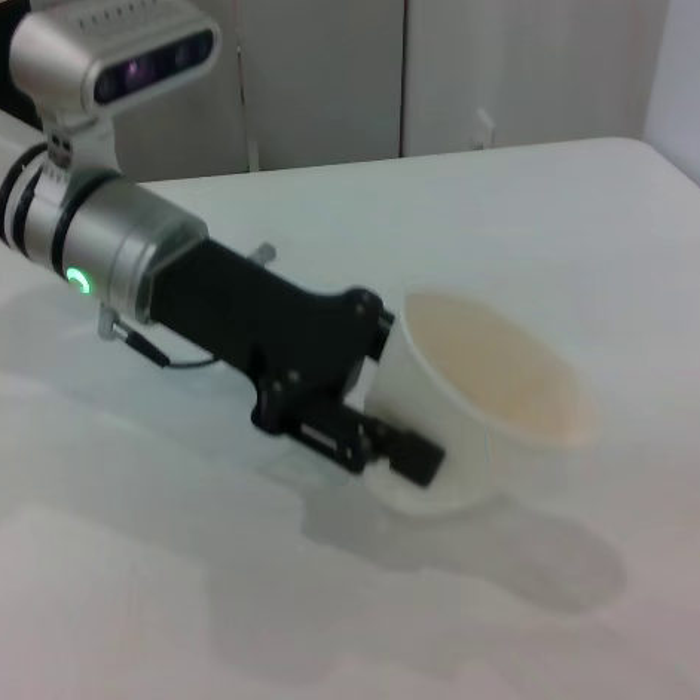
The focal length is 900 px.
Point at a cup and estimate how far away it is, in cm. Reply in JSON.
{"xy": [483, 379], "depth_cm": 40.1}
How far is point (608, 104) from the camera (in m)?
0.889
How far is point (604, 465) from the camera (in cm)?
47.0
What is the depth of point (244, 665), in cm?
37.5
